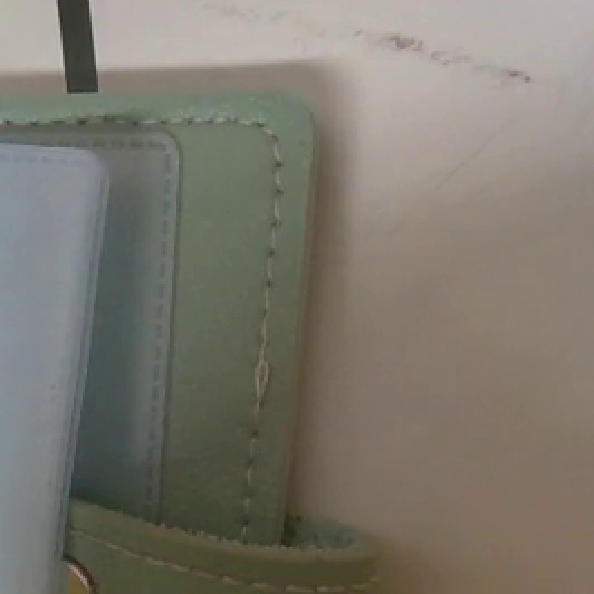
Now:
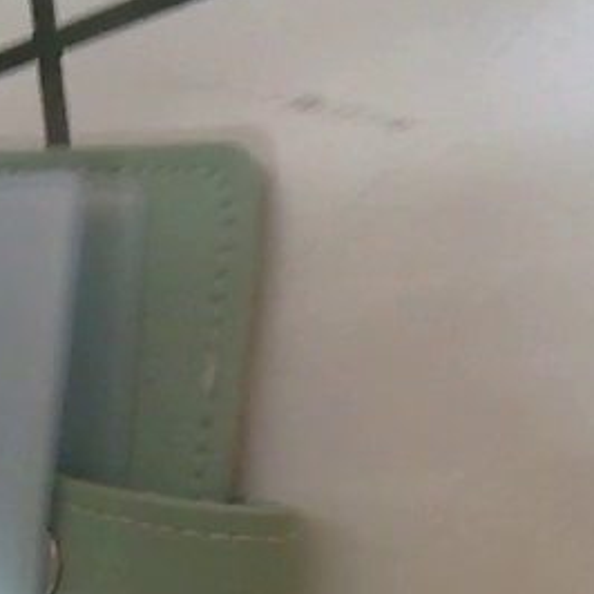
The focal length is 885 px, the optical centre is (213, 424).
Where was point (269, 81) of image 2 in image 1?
[349, 12]
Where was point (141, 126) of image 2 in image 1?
[185, 60]
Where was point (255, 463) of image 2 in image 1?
[317, 480]
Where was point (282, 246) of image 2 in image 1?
[359, 221]
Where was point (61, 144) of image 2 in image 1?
[84, 78]
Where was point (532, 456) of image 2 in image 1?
out of view
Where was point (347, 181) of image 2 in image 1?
[445, 145]
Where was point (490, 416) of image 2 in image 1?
out of view
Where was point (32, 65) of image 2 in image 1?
out of view
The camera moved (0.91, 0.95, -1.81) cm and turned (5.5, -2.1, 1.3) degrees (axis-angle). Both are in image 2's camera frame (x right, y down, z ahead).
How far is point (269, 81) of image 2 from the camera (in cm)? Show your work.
Same point in image 1: (349, 12)
Lens distortion: small
With the camera's turn undone = (349, 12) rotated by (-5.5, 2.1, -1.3) degrees = (368, 106)
Parallax in x = 368 - 269 = 99 px
Pixels from centre = 368 - 213 = 155 px
Depth = (focal length × move right - pixels from centre × move ahead) / parallax = (885 × 0.91 - 155 × (-1.81)) / 99 = (805.35 - (-280.55)) / 99 = 1085.9 / 99 = 11.0 cm
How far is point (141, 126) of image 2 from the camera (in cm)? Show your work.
Same point in image 1: (185, 60)
Lens distortion: small
With the camera's turn undone = (185, 60) rotated by (-5.5, 2.1, -1.3) degrees = (211, 156)
Parallax in x = 211 - 141 = 70 px
Pixels from centre = 211 - 213 = -2 px
Depth = (focal length × move right - pixels from centre × move ahead) / parallax = (885 × 0.91 - (-2) × (-1.81)) / 70 = (805.35 - 3.62) / 70 = 801.73 / 70 = 11.5 cm
